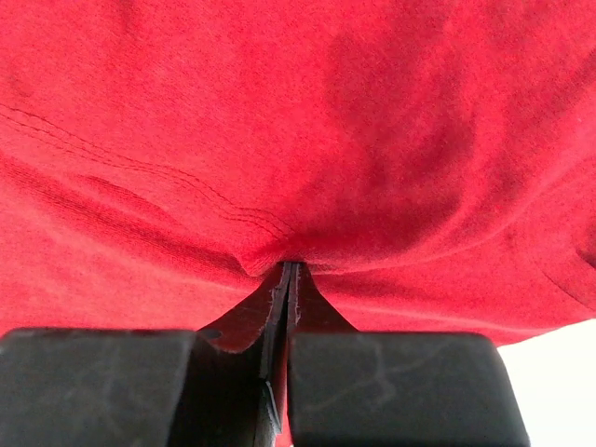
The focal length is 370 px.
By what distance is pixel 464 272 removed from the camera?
6.84 inches

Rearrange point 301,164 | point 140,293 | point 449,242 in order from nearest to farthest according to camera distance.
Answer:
point 301,164 → point 449,242 → point 140,293

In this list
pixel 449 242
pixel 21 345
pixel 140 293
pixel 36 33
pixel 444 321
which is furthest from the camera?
pixel 444 321

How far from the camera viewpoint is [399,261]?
14.8cm

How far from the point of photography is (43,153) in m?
0.099

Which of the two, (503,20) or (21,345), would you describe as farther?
(503,20)

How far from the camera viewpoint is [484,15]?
0.302ft

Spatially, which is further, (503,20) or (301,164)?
(301,164)

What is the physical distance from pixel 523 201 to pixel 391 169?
51mm

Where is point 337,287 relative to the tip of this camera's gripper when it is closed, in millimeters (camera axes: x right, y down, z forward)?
(20, 12, 19)

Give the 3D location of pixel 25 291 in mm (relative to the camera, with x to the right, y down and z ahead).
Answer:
(-118, 29, 153)

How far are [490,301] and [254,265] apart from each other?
123mm

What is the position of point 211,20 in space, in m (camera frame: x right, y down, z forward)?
(-0.021, -0.046, 0.083)

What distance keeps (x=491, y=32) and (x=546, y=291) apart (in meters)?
0.145

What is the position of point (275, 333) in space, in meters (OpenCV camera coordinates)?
(-0.007, 0.024, 0.079)

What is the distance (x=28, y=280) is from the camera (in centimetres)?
15.0

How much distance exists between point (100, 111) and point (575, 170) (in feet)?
0.517

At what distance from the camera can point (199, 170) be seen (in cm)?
11.3

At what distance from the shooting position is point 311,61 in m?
0.096

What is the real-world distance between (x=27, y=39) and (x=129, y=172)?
0.135 ft

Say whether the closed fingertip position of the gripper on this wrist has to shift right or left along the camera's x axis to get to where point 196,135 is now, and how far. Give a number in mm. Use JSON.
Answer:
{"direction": "left", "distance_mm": 25}

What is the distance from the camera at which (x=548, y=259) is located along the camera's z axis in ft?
0.566

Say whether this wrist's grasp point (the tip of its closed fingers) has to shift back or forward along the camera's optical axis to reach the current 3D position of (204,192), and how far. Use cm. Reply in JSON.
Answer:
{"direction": "back", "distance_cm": 2.8}

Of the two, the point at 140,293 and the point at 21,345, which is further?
the point at 140,293

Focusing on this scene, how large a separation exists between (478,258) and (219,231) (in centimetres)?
11.7

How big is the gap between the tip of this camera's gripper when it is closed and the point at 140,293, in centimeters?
7.1

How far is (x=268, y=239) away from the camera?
144 millimetres
